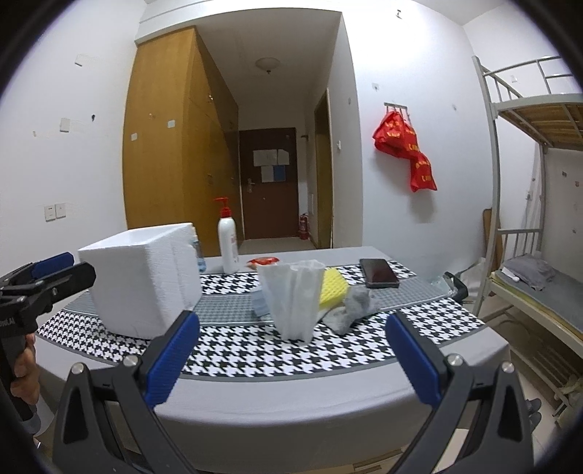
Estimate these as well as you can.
A straight line from the grey rag seen at x=355, y=308 to the spot at pixel x=267, y=283 would be 14 centimetres long.
Seen from the camera, the yellow sponge seen at x=333, y=288 lies at a depth of 38 centimetres.
Out of the grey rag seen at x=355, y=308 and the white foam box seen at x=142, y=277, the one further from the camera is the grey rag.
